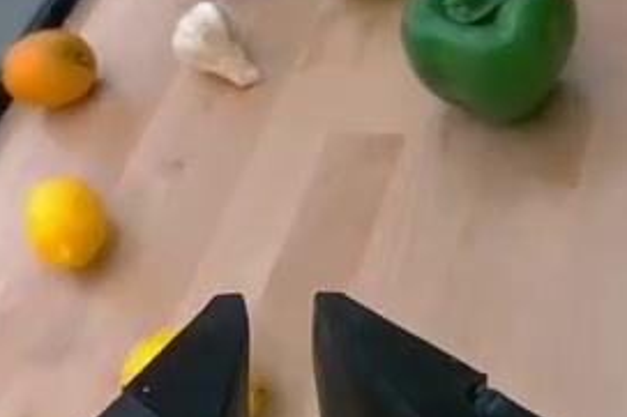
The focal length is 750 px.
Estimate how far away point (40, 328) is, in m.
0.467
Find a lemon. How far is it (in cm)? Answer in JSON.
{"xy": [68, 229], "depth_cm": 45.1}
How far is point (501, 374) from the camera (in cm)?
32.5
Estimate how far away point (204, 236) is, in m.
0.449
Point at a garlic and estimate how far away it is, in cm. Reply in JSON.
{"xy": [206, 35], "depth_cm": 50.1}
